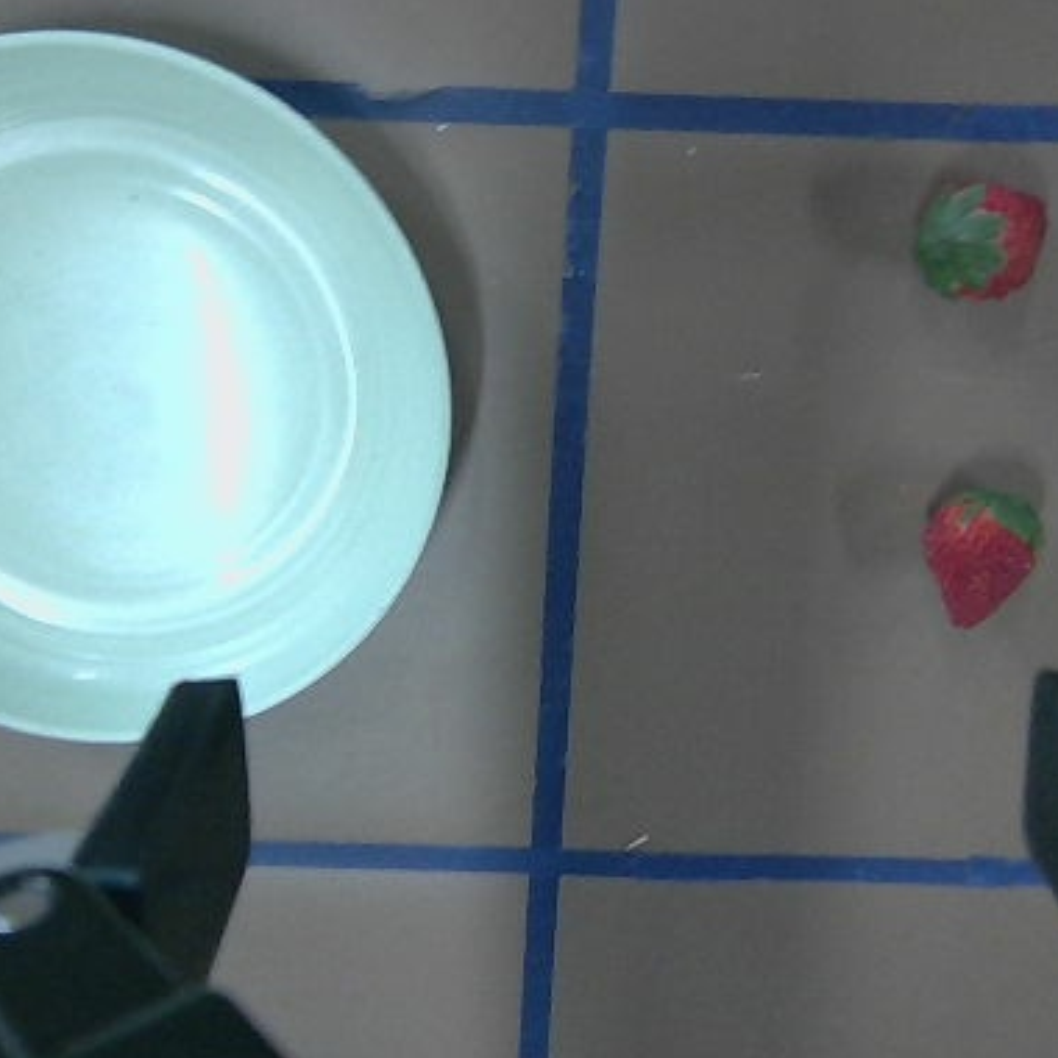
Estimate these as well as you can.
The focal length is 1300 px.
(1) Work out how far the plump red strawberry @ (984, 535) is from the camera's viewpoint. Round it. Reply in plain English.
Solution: The plump red strawberry @ (984, 535) has a depth from the camera of 37 centimetres.
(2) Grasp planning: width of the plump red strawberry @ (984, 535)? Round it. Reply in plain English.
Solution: The width of the plump red strawberry @ (984, 535) is 3 centimetres.
